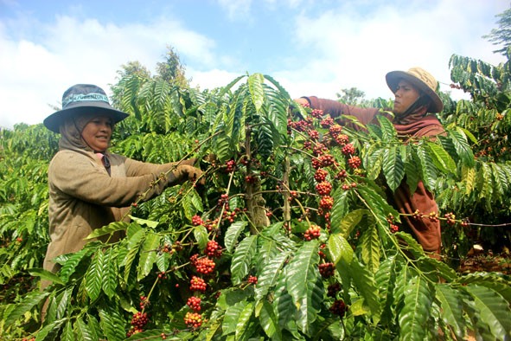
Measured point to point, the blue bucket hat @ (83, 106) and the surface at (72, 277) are 72 centimetres apart.
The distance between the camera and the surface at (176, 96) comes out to 178 centimetres.
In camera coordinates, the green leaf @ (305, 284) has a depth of 93 centimetres.
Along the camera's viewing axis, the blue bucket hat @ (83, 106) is 173 centimetres out.
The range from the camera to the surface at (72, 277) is 134 centimetres.
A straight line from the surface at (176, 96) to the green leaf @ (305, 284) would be 110 centimetres long.
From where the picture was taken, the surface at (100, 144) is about 181 centimetres away.
